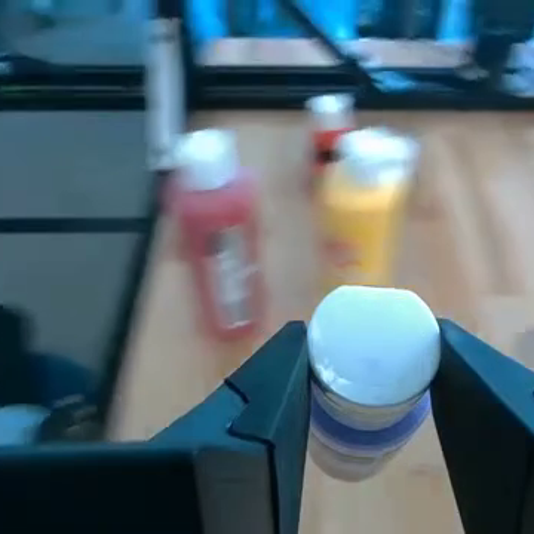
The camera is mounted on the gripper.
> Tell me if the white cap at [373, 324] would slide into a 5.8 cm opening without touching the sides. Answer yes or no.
yes
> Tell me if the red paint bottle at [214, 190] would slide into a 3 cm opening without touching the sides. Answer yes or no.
no
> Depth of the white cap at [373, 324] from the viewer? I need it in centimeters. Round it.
Roughly 9 cm from the viewpoint.
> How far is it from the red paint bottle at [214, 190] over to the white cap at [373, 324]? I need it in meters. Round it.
It's about 0.20 m.
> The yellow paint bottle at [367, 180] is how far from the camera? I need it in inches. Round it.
Around 11 in.
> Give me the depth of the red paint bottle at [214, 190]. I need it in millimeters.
Approximately 268 mm.
